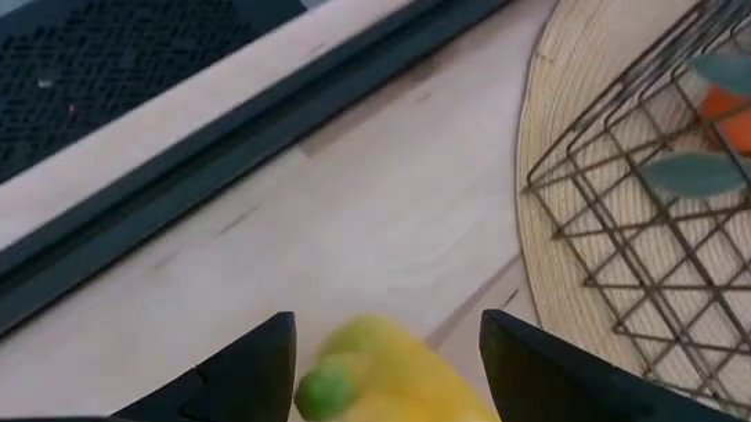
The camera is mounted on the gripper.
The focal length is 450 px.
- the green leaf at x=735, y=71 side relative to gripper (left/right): right
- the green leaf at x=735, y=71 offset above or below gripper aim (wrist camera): 64mm up
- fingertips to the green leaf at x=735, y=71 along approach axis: 114mm
